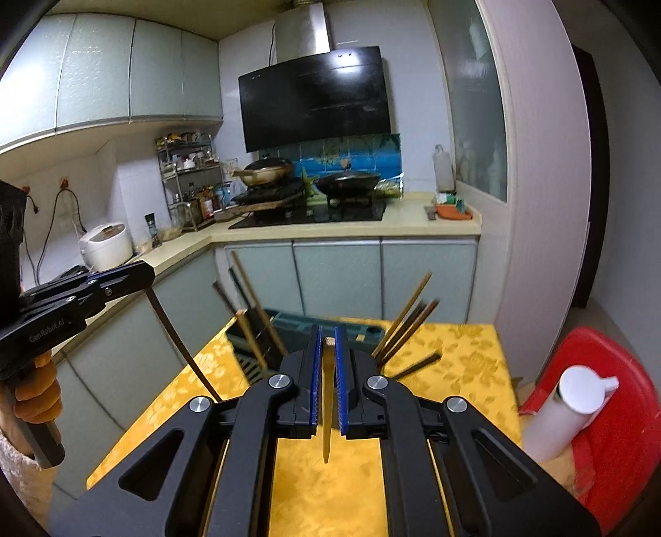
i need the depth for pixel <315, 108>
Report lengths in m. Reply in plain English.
The depth of pixel <315, 108> is 1.156 m.
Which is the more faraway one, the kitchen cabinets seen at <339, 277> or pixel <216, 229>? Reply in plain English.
Of the kitchen cabinets seen at <339, 277> and pixel <216, 229>, the one with the larger depth is pixel <216, 229>.
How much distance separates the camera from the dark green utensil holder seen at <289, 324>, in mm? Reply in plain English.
The dark green utensil holder seen at <289, 324> sits 333 mm from the camera.
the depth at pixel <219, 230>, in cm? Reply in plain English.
From where the picture was taken, pixel <219, 230> is about 121.0 cm away.
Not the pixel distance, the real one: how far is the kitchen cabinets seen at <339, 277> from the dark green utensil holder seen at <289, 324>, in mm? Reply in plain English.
Going straight from the kitchen cabinets seen at <339, 277> to the dark green utensil holder seen at <289, 324> covers 737 mm.
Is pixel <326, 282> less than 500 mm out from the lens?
no
